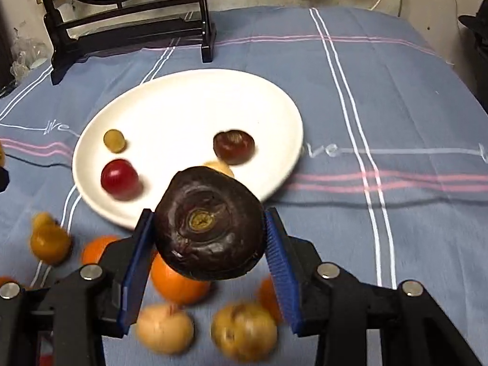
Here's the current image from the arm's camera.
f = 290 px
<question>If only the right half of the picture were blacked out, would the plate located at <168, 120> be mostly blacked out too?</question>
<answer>No</answer>
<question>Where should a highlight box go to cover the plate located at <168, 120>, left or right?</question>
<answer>Left</answer>
